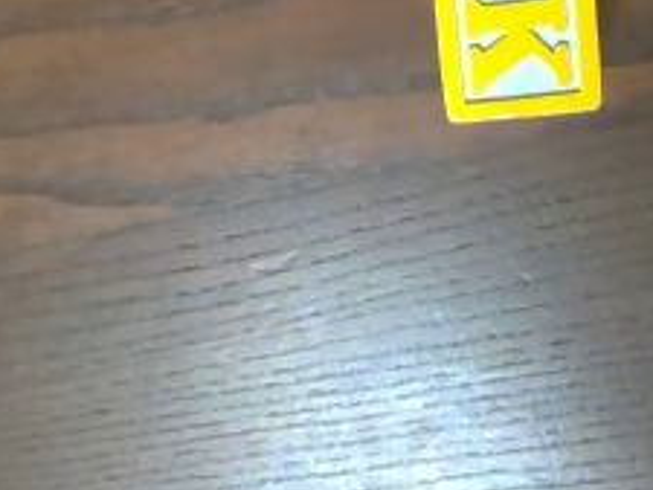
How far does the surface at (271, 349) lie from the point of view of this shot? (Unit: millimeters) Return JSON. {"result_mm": 243}
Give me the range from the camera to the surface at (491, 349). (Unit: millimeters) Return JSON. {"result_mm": 235}
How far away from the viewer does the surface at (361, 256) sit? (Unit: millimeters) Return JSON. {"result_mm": 232}
